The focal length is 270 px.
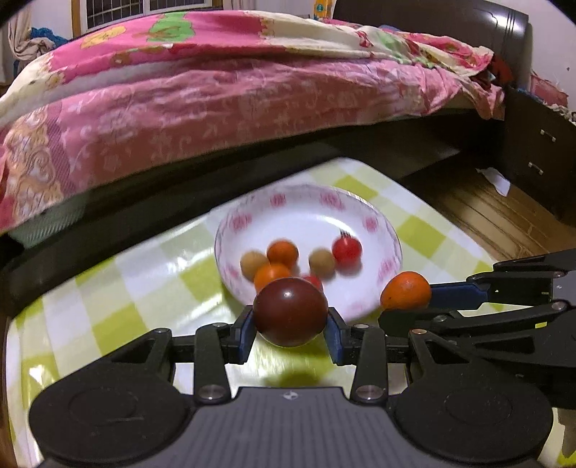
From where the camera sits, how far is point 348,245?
252mm

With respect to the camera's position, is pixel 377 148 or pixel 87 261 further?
pixel 377 148

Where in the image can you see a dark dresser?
(540, 151)

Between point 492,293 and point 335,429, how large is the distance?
15.7 cm

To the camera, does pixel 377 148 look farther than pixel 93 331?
Yes

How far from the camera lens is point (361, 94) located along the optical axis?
36.7 cm

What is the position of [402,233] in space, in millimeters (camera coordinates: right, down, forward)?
(138, -19, 307)

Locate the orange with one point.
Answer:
[405,291]

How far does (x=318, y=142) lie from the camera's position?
366 millimetres

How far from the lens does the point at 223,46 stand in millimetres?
247

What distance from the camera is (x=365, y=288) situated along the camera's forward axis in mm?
244

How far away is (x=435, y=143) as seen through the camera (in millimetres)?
613

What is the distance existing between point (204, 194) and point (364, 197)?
20.9 cm

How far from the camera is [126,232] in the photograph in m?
0.263

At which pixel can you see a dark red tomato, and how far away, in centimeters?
[290,311], 12.3 centimeters

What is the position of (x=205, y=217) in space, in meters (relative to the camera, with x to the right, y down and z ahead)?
(-0.098, -0.037, 0.299)

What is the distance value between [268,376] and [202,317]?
0.081 m

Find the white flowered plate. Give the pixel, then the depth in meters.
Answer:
[374, 216], 0.282 meters

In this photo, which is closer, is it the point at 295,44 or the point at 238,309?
the point at 238,309

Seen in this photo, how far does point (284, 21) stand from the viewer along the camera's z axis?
310mm

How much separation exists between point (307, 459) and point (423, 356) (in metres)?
0.055

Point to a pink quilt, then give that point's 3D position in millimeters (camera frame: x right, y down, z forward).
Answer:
[215, 101], at (-83, -166, 260)
